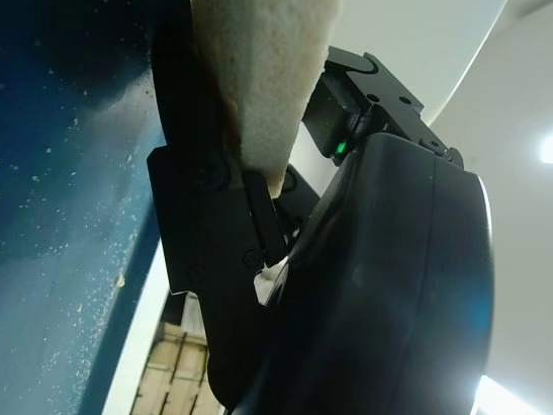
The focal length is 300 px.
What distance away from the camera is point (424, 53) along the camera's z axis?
22.3cm

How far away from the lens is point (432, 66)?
9.01 inches

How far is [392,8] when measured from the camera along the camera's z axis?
20.6 cm

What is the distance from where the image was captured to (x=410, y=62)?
0.23 meters

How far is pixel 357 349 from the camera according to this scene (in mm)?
52

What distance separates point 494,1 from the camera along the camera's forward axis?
200mm

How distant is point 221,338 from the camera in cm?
6.8
